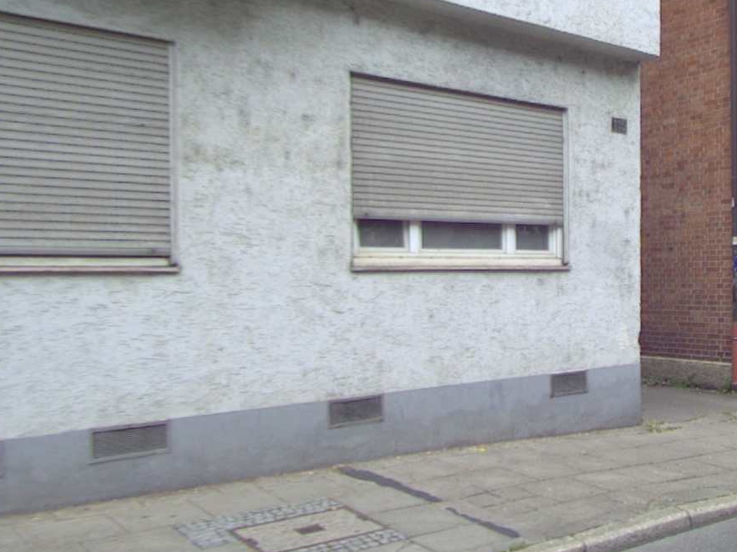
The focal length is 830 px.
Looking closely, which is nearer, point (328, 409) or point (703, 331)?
point (328, 409)

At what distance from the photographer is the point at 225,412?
6254mm

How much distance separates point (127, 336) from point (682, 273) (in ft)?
27.8

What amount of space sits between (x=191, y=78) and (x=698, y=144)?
26.2 ft

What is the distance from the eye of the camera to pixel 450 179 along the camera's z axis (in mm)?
7337

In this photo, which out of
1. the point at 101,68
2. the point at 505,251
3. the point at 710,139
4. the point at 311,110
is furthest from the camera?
the point at 710,139

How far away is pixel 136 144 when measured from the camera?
596cm

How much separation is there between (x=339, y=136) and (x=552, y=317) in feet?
9.05

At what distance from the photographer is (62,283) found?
18.8 ft

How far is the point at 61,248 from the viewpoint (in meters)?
5.76

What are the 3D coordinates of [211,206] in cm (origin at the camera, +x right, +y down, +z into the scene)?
(-109, -48, 622)

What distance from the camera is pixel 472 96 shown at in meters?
7.48

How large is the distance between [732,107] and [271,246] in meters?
7.54

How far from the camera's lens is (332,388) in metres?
6.72

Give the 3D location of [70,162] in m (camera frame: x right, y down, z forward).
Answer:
(-1.88, -0.71, 5.75)

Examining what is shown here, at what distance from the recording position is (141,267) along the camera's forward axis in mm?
5940

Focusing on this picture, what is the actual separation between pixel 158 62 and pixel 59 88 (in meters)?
0.68

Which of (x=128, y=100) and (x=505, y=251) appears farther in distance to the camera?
(x=505, y=251)

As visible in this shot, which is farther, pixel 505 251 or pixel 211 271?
pixel 505 251

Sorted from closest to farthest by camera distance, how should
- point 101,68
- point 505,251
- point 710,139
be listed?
point 101,68
point 505,251
point 710,139

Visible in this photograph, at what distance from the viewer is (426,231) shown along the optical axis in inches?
287

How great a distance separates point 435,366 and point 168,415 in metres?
2.28

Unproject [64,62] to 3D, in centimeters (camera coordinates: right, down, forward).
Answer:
(-191, -132, 575)
